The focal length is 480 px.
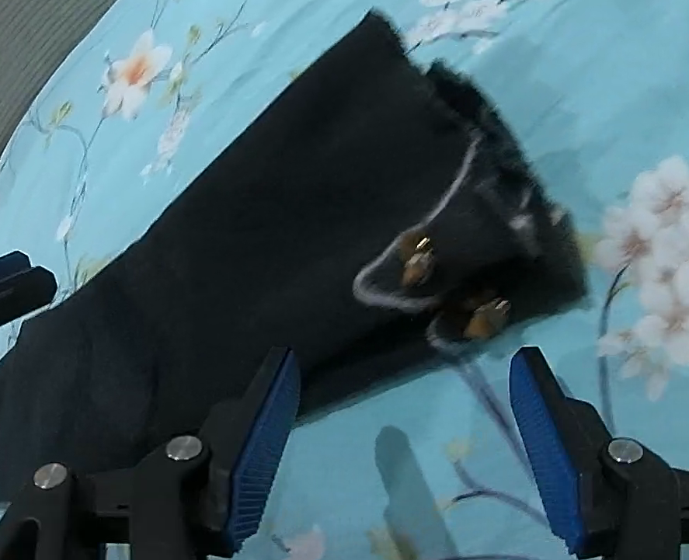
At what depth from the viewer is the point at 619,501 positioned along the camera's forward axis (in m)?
0.063

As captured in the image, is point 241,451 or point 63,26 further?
point 63,26

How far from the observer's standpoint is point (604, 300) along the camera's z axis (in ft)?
0.335

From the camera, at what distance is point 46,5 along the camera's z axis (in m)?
0.451

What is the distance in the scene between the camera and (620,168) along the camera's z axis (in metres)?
0.108

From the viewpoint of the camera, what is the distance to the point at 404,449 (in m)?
0.124

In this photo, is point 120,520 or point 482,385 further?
point 482,385

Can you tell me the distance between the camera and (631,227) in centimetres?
10.2

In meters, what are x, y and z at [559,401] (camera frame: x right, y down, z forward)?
(0.042, 0.025, 0.085)

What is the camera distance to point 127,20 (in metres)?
0.449

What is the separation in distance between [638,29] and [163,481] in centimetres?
17.5

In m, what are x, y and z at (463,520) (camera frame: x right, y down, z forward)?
(0.028, 0.062, 0.108)

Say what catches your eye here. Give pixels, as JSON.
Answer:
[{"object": "pants", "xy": [269, 248]}]

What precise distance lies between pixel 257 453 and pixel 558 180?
0.335 ft

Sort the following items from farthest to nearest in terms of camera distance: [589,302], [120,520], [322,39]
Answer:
[322,39], [589,302], [120,520]

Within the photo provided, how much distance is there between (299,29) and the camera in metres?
0.279

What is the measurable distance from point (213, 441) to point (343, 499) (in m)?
0.061

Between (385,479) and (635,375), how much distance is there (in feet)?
0.233
